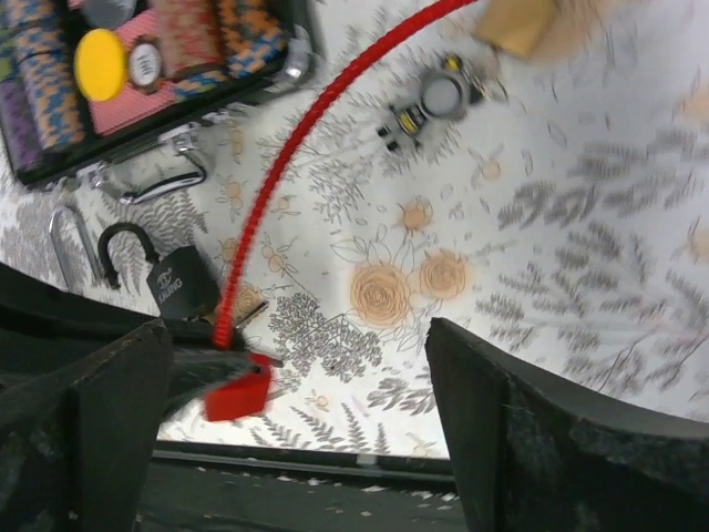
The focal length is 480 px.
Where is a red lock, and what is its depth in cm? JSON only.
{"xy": [236, 401], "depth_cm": 23.0}
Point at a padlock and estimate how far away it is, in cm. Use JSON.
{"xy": [181, 282], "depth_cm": 34.6}
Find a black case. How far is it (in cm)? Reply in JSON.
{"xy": [80, 163], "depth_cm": 36.3}
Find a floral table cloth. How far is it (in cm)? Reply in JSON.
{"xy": [562, 229], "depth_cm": 24.3}
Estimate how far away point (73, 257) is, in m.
0.449
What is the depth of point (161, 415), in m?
0.136
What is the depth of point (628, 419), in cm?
7.1
